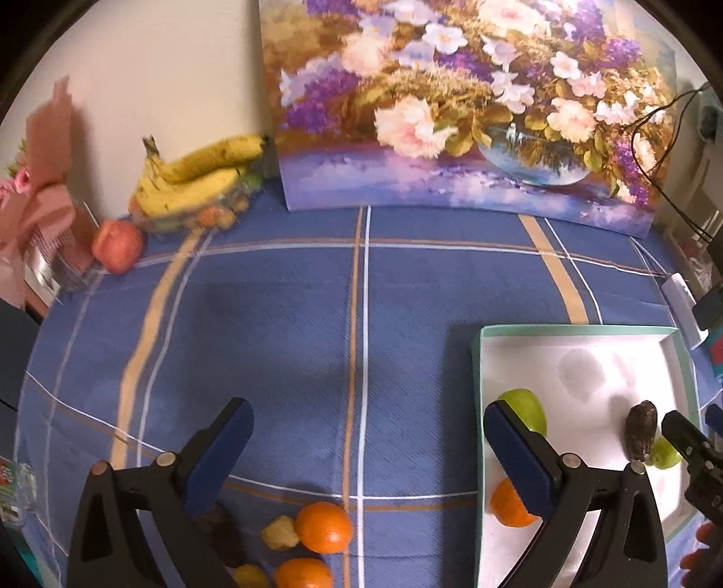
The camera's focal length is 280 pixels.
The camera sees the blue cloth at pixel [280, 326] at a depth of 9.0 inches.
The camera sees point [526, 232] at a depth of 11.0 inches.
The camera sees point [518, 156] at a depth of 9.7 inches.
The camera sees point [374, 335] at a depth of 8.7 inches.
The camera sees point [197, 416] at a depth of 7.4 inches.
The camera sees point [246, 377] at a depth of 8.1 inches.
